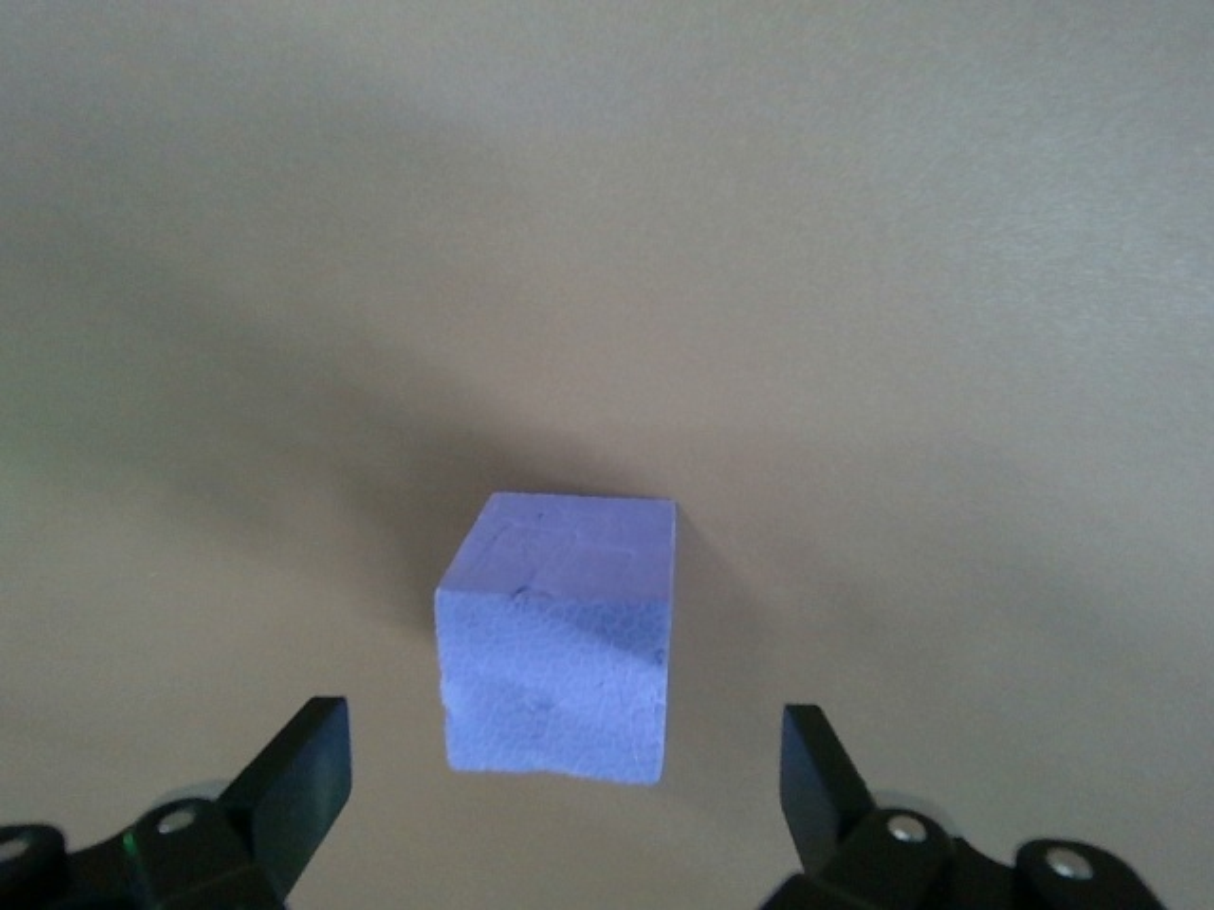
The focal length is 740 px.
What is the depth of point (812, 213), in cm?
19.5
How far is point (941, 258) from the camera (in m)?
0.196
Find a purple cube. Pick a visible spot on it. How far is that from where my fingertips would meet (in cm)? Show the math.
Where the fingertips would meet: at (566, 741), depth ≈ 16.4 cm
Purple cube: at (554, 598), depth ≈ 17.5 cm
Ahead = object depth − fingertip depth = 17.5 − 16.4 = 1.1 cm
Right of the fingertips ≈ -0.3 cm
Down from the fingertips ≈ -3.0 cm
Total distance = √(ahead² + right² + down²) = √(1.1² + (-0.3)² + (-3.0)²) = 3.2 cm
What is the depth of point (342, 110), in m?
0.195
